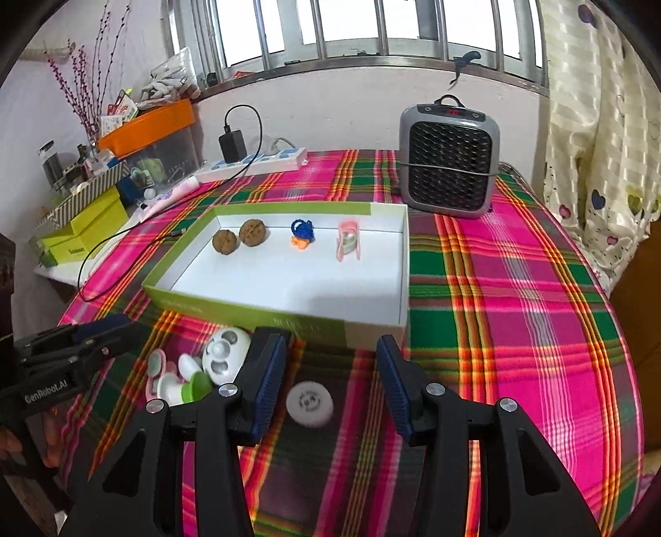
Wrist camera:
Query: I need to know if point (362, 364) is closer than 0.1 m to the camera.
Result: nope
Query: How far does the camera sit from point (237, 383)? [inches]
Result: approximately 3.2 in
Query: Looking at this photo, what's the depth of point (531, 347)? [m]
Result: approximately 0.149 m
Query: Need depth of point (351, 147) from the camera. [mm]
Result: approximately 556 mm
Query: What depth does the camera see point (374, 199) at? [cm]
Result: approximately 32.0 cm
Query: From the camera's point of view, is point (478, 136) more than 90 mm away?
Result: yep
